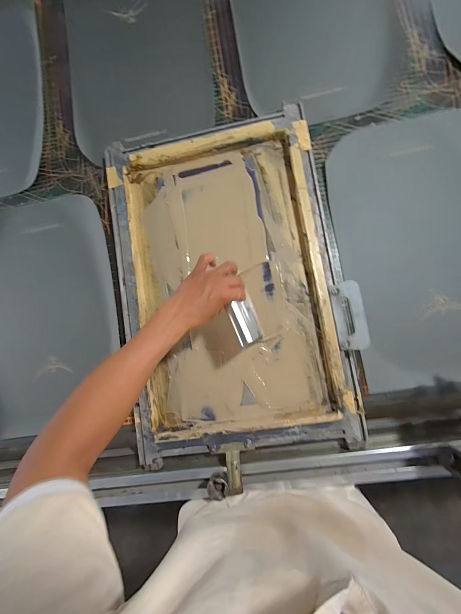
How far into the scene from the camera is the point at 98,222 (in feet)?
1.988

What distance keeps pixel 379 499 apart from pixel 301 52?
1662mm

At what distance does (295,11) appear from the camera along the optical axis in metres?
0.609

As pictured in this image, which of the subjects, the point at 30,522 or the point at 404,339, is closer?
the point at 30,522

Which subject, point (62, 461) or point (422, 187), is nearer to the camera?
point (62, 461)

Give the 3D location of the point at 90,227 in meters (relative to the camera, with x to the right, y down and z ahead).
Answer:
(-0.302, -0.172, 0.607)

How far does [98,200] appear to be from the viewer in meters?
0.631

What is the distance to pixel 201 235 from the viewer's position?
1.951 feet

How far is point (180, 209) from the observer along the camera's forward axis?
1.982ft

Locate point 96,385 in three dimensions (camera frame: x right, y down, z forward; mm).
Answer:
(-158, 93, 332)

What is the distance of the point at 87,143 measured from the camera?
635 mm

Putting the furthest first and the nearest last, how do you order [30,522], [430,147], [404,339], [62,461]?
[404,339], [430,147], [62,461], [30,522]

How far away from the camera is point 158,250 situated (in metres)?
0.604

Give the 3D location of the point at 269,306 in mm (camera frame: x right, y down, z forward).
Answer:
(78, -1, 564)

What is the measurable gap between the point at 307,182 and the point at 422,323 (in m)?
0.398

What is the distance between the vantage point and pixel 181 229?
1.971ft

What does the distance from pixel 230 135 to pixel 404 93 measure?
35.6cm

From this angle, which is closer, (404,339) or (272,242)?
(272,242)

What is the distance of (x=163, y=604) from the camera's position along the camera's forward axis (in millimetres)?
197

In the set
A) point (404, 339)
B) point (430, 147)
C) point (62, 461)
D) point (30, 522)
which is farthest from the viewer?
point (404, 339)

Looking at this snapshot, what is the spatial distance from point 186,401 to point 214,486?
0.156 metres

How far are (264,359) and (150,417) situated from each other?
0.820 ft

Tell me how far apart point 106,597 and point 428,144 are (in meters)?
0.777
